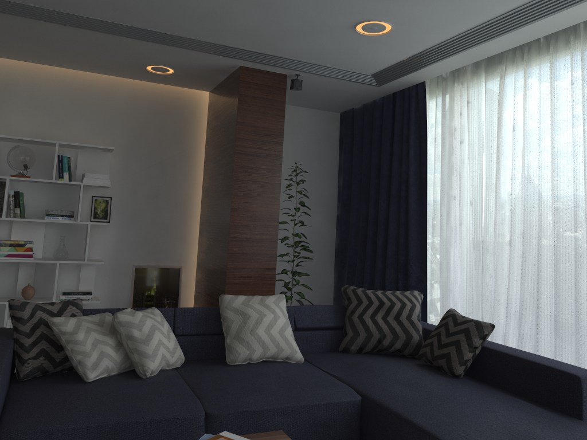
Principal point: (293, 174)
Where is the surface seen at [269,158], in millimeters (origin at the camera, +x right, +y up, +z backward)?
(-218, 142, -4528)

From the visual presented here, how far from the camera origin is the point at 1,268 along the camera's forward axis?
461cm

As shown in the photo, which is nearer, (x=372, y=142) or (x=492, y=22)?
(x=492, y=22)

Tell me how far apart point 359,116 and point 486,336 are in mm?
3155

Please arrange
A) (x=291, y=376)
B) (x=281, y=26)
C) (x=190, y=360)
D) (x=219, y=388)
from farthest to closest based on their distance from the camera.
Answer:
(x=281, y=26) → (x=190, y=360) → (x=291, y=376) → (x=219, y=388)

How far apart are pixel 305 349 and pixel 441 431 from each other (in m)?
1.38

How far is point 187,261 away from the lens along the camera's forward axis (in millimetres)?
5312

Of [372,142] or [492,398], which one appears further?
[372,142]

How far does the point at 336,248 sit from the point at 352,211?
0.54 metres

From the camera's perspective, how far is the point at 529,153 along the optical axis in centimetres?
362

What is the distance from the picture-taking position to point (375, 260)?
5.20m

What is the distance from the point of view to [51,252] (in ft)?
15.7

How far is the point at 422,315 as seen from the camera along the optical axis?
4.46 meters

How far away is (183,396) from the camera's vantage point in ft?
8.01

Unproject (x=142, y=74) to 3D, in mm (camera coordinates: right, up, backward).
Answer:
(-1469, 974, -4924)

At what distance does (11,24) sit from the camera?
12.5 ft

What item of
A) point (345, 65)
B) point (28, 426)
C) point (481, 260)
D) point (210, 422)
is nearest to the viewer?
point (28, 426)

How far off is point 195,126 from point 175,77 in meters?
0.67

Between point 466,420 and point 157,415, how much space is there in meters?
1.38

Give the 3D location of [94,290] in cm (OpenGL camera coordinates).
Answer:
(-194, -113, -492)

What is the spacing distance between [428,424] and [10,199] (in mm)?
3935

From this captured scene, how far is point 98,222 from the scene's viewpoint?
4926 mm

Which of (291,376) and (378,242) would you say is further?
(378,242)
